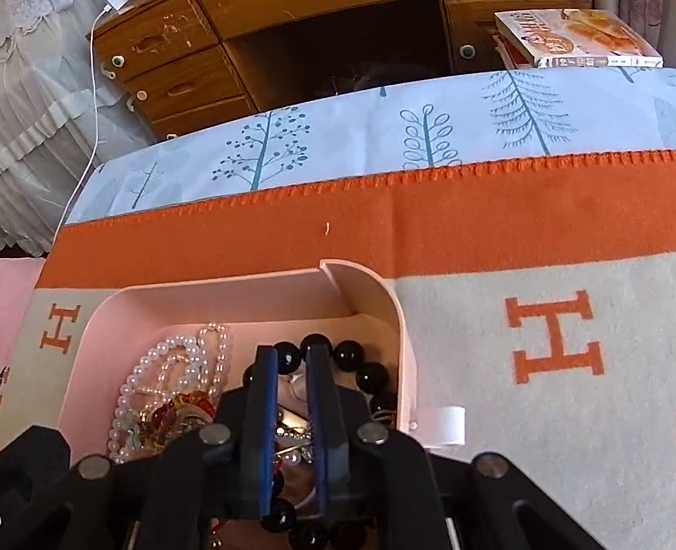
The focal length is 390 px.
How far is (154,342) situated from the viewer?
22.5 centimetres

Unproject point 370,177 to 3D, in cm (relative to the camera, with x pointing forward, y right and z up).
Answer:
(24.8, 2.2, 6.3)

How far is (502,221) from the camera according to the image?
0.205 metres

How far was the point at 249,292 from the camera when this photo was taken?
0.607ft

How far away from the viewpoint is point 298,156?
0.282 metres

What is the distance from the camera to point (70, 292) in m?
0.280

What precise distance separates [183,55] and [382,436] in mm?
965

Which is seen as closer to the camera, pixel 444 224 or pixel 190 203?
pixel 444 224

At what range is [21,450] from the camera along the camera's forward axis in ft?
0.259

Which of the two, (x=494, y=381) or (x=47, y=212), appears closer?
(x=494, y=381)

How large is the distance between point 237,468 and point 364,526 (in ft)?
0.296

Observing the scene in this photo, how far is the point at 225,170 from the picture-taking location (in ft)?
0.987

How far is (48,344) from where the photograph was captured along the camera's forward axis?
0.257 m

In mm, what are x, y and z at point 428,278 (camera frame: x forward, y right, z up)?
(201, 47, -2)

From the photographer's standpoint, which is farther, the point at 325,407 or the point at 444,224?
the point at 444,224

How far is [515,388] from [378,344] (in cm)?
6.9

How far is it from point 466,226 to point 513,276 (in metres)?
0.040
